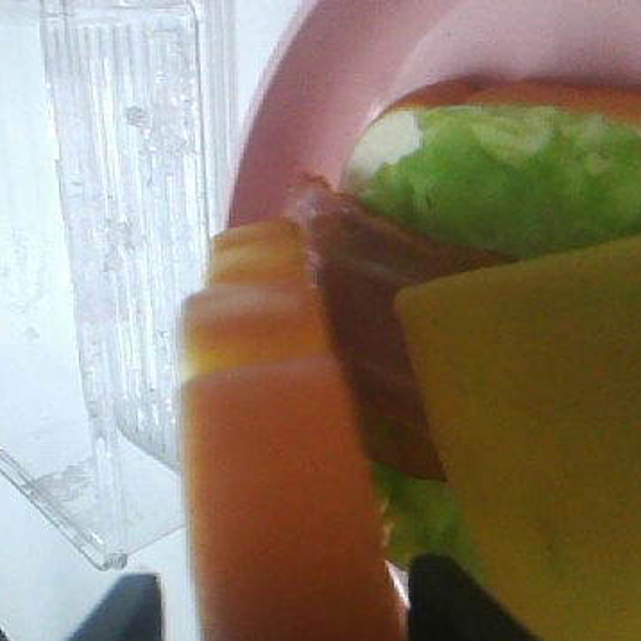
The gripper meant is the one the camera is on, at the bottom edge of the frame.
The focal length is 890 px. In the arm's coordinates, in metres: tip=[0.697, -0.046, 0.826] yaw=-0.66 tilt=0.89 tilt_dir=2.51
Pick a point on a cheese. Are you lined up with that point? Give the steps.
Cheese: pixel (611, 464)
Spot straight below the gripper: (537, 495)
Error right in the image ≈ 0.012 m
Error up in the image ≈ 0.012 m
Image right, in the arm's axes = (cos(yaw), sin(yaw)) = (cos(-0.66), sin(-0.66)) = (0.790, -0.613)
Image up, in the arm's axes = (-sin(yaw), cos(yaw)) = (0.613, 0.790)
Move = error right × image right + error up × image up = 0.012 × (0.790, -0.613) + 0.012 × (0.613, 0.790) = (0.017, 0.002) m
Goal = tip + move = (0.697, -0.046) + (0.017, 0.002) = (0.714, -0.044) m
Length of the move = √(0.017² + 0.002²) = 0.017 m
Lined up (within 0.02 m)? 0.017 < 0.02, so yes
